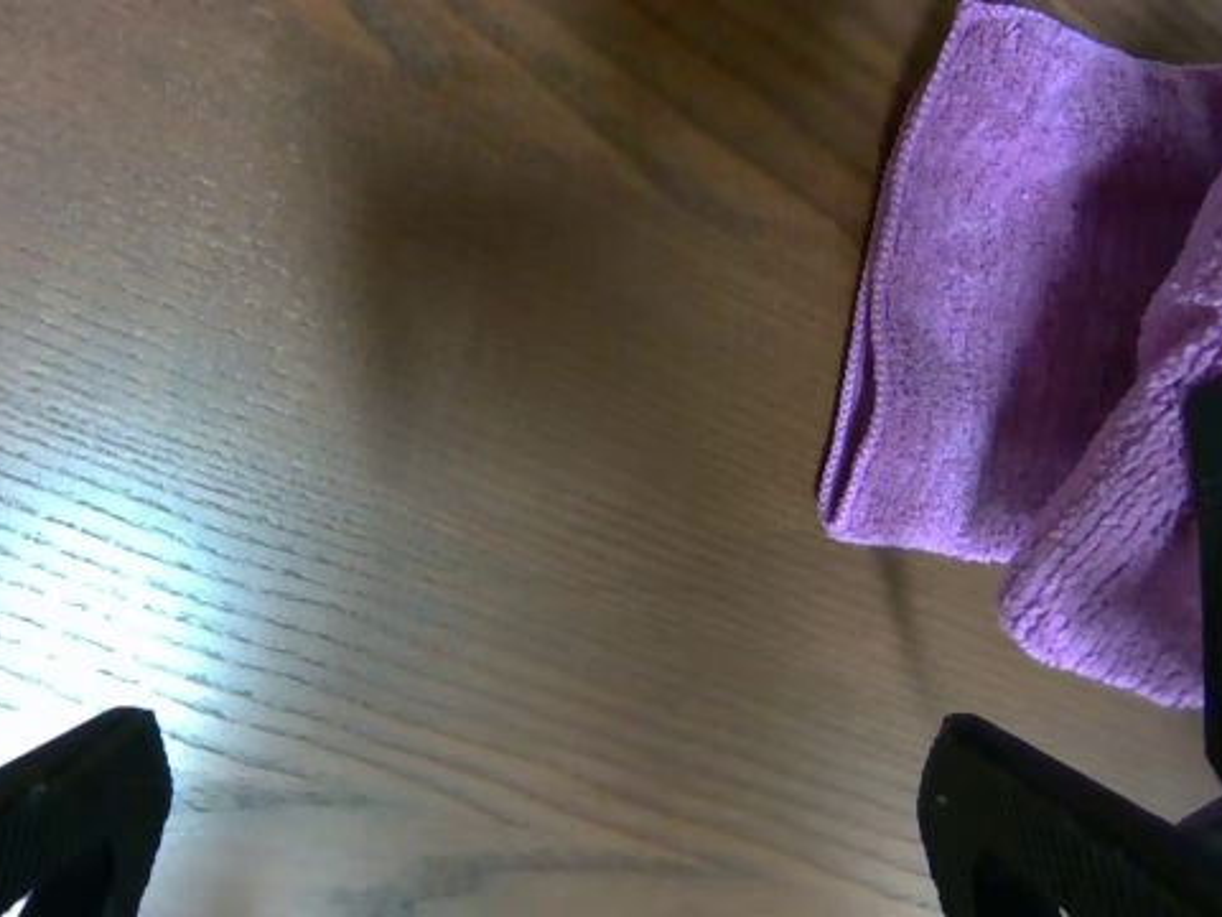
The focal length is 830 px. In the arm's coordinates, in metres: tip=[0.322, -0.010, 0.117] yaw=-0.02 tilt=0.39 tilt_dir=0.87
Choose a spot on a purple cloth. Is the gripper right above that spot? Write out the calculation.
Purple cloth: pixel (1108, 243)
Going straight down, the gripper lands at: (408, 516)
Error right in the picture ~ 0.206 m
Error up in the picture ~ 0.077 m
Picture right, in the arm's axes = (cos(yaw), sin(yaw)) = (cos(-0.02), sin(-0.02)) = (1.000, -0.020)
Picture up, in the arm's axes = (-sin(yaw), cos(yaw)) = (0.020, 1.000)
Move = error right * picture right + error up * picture up = 0.206 * (1.000, -0.020) + 0.077 * (0.020, 1.000) = (0.208, 0.073) m
New position = tip + move = (0.322, -0.010) + (0.208, 0.073) = (0.530, 0.063) m
Distance to move = sqrt(0.208**2 + 0.073**2) = 0.220 m
Lined up (within 0.02 m)? 0.220 >= 0.02, so no
